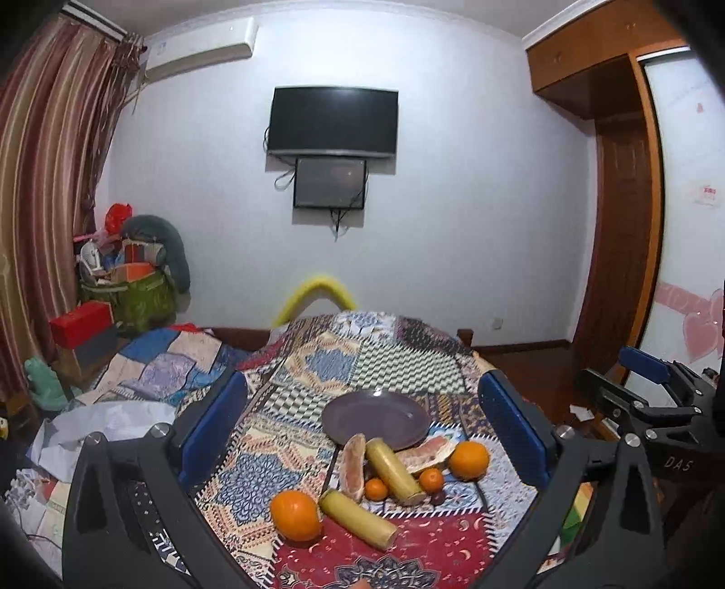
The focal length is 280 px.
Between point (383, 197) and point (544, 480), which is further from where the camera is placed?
point (383, 197)

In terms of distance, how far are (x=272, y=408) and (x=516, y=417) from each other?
0.47 metres

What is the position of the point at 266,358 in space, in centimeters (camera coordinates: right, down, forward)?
(-27.4, 18.8, 74.1)

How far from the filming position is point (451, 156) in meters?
1.52

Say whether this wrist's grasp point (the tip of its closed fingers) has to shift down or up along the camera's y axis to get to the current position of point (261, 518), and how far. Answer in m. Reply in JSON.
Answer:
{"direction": "down", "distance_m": 0.240}

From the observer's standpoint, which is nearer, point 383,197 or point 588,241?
point 383,197

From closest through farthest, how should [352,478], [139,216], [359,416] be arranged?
[352,478] < [359,416] < [139,216]

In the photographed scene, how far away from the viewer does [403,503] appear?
28.4 cm

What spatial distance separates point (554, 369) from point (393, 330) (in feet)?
5.46

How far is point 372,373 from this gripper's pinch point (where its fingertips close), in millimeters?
547

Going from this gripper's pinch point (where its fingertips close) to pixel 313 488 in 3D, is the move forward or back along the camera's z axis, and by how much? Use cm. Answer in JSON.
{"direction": "forward", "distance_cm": 18.0}

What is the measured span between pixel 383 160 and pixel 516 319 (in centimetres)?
149.1

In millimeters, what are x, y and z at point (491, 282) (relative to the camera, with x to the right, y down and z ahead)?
(884, -64, 1779)

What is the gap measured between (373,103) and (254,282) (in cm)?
128.0

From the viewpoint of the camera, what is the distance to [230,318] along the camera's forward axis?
1.67 m

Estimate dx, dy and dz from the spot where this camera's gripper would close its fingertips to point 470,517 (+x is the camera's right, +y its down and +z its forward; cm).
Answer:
(13.6, 25.1, 11.7)

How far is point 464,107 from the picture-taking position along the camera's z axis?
1.43 m

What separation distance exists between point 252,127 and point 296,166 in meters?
0.41

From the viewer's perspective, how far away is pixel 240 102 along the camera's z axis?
130.1 centimetres

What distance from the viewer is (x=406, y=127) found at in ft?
4.76

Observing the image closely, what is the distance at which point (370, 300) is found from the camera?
1.73 metres

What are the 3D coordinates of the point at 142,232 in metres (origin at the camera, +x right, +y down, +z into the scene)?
(-1.348, -0.366, 1.274)

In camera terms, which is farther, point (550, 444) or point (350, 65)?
point (350, 65)

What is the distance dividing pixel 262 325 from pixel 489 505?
1.66 m

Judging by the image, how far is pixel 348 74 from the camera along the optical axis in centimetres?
132.0

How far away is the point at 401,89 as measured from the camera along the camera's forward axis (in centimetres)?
137.2

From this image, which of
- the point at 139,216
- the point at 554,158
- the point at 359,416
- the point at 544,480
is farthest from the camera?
the point at 554,158
